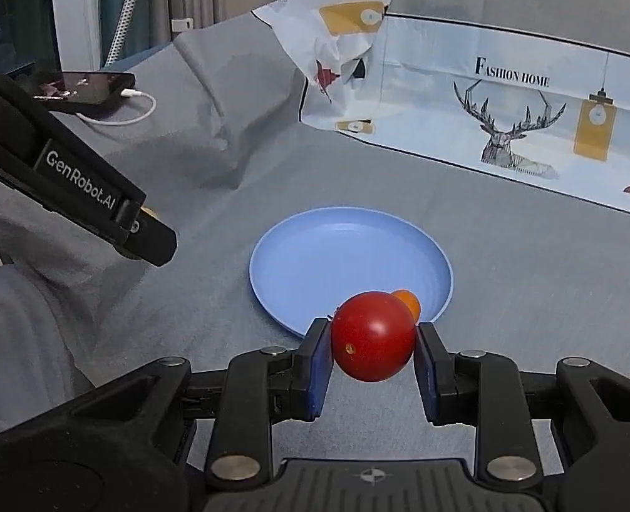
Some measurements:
depth to the spot at 171,161	48 centimeters
depth to the spot at 210,313	43 centimeters
depth to the spot at 159,26	93 centimeters
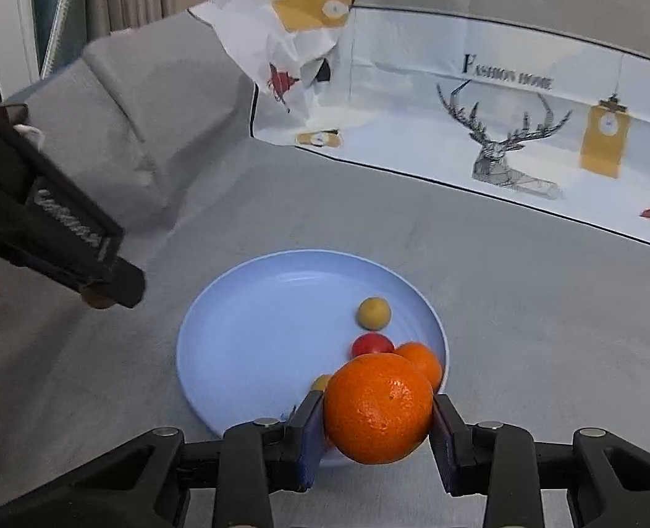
depth to the spot at 261,204	49 centimeters
depth to the spot at 609,123	52 centimeters
depth to the spot at 38,451	27 centimeters
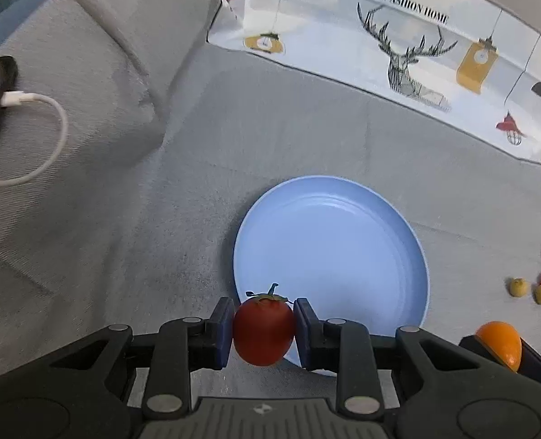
depth to the spot at 373,73	48 centimeters
depth to the spot at 89,152	20 centimeters
depth to the spot at 328,335	10 centimeters
